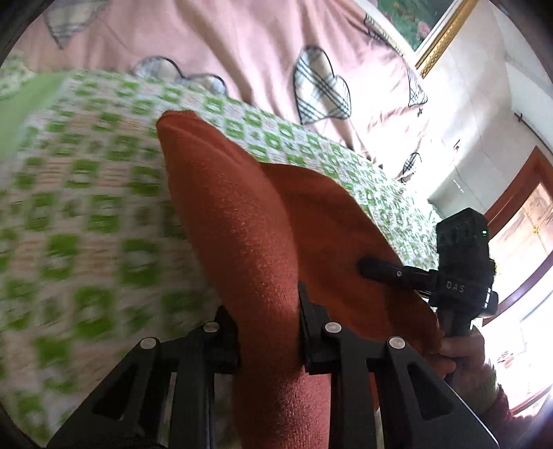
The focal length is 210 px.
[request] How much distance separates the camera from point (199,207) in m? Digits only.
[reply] 0.112
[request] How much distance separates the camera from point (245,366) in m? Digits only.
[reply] 0.073
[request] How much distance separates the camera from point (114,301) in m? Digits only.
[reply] 0.125
